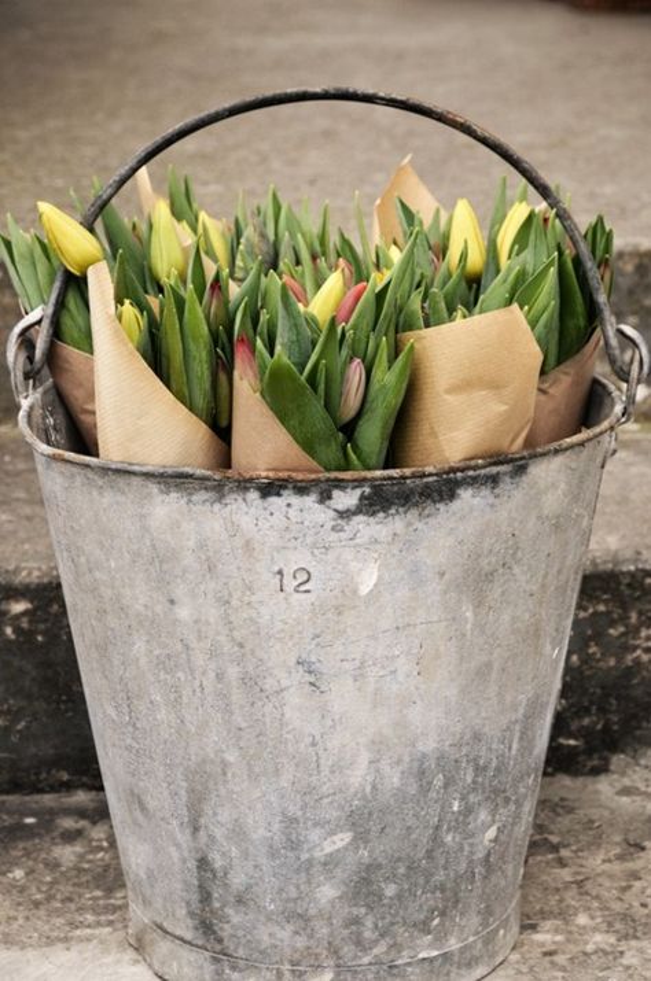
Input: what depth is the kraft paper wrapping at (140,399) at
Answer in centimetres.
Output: Roughly 113.4 cm.
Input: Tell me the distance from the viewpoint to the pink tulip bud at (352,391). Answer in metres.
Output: Maybe 1.120 m.
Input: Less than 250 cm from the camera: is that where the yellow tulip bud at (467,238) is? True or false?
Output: true
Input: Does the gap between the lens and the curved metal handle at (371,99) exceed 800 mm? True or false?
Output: true
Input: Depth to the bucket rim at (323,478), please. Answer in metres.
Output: It's 1.105 m away.
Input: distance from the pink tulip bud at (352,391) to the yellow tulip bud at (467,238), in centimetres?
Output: They're about 15.8 cm apart.
